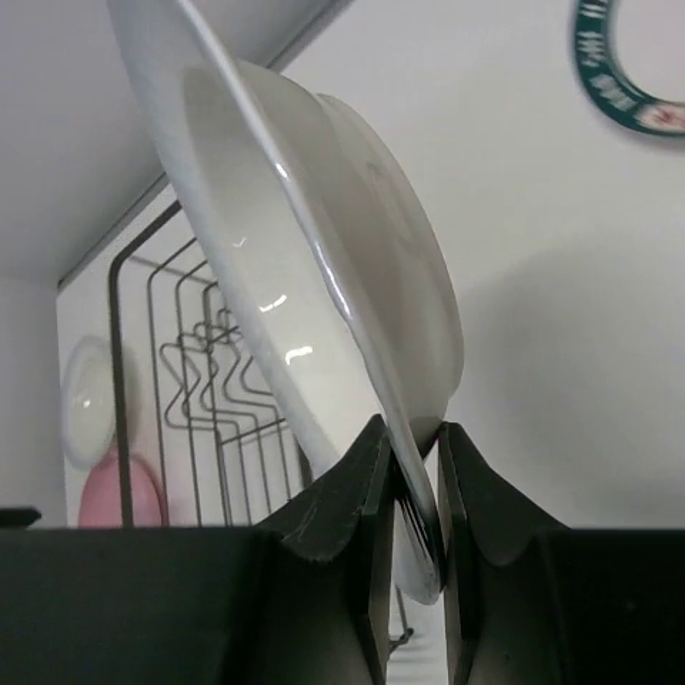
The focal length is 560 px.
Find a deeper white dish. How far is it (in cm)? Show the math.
Location: (87, 388)
Edge pixels: (88, 337), (88, 468)
Apparent size = 468 − 337 = 131 px
Actual size ≈ 18.8 cm
Depth = focal length × actual size ÷ apparent size = 560 × 18.8 ÷ 131 = 80.4 cm
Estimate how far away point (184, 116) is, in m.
0.176
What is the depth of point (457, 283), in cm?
43.0
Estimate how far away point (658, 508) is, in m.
0.327
